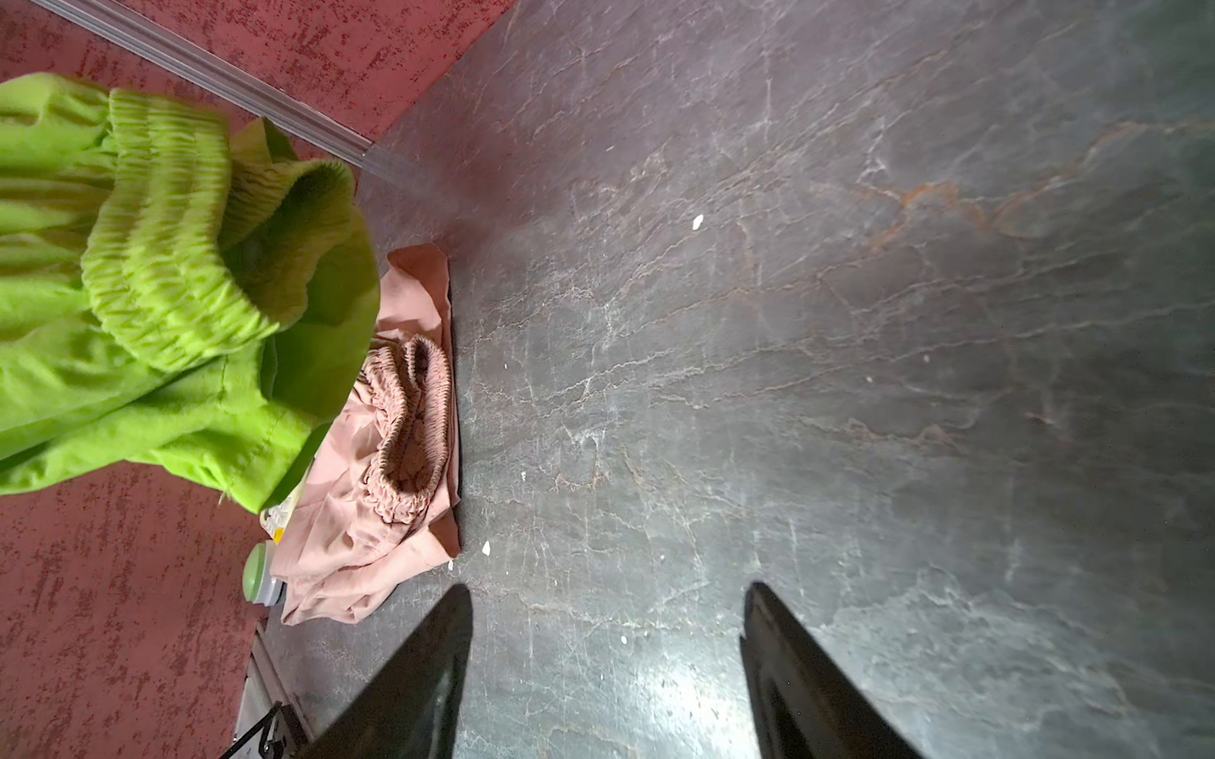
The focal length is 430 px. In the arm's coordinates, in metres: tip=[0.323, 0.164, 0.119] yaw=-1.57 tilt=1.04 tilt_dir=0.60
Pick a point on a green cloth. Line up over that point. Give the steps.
Green cloth: at (192, 283)
Going straight down, the gripper lands at: (783, 571)
Offset right in the image ~ -0.139 m
Offset up in the image ~ 0.100 m
Image right, in the arm's axes = (cos(yaw), sin(yaw)) = (cos(-1.57), sin(-1.57)) = (0.001, -1.000)
Image up, in the arm's axes = (-sin(yaw), cos(yaw)) = (1.000, 0.001)
Move = offset right * image right + offset up * image up = -0.139 * (0.001, -1.000) + 0.100 * (1.000, 0.001) = (0.100, 0.139) m
New position = tip + move = (0.323, 0.164) + (0.100, 0.139) = (0.423, 0.303) m
Distance to move = sqrt(0.100**2 + 0.139**2) = 0.171 m
Lined up before the move (within 0.02 m)? 0.171 >= 0.02, so no
